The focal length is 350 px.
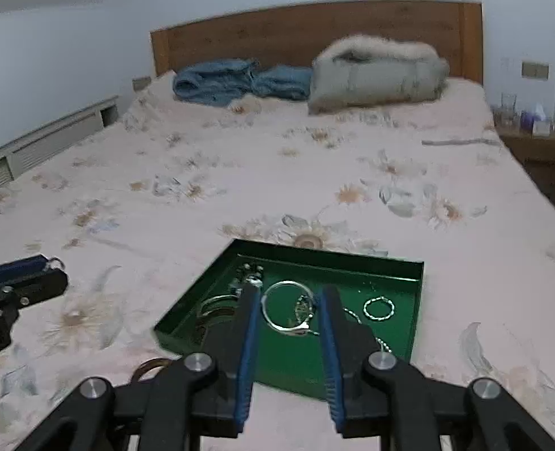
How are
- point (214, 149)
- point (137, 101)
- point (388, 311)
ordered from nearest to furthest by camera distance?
point (388, 311)
point (214, 149)
point (137, 101)

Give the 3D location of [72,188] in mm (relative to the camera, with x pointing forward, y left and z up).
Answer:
(952, 645, 106)

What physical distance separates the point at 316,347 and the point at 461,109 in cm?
109.8

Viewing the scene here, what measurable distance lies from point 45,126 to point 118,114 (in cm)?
65.3

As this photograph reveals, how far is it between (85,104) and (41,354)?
2054 mm

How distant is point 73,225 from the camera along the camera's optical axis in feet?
2.39

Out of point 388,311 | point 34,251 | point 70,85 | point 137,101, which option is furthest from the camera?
point 70,85

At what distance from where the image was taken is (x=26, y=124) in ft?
5.06

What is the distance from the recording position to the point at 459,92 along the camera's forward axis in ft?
3.87

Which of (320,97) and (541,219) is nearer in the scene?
(541,219)

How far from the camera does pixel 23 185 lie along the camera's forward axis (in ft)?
3.39

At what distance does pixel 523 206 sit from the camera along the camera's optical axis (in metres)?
0.58

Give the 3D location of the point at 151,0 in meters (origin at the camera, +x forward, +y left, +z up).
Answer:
(1.729, 0.803, 1.379)

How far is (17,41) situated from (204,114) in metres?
1.26

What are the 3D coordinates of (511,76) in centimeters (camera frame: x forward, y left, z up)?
(134.9, -118.6, 74.0)

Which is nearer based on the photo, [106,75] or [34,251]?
[34,251]

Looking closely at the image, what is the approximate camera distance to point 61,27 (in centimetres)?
158.8

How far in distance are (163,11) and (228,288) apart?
1.97 metres

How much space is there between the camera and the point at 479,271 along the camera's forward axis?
1.465 ft

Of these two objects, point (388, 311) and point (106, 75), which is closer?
point (388, 311)

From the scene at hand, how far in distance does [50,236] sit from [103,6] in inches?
79.39

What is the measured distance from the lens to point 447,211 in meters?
0.61

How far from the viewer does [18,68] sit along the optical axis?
1393 millimetres
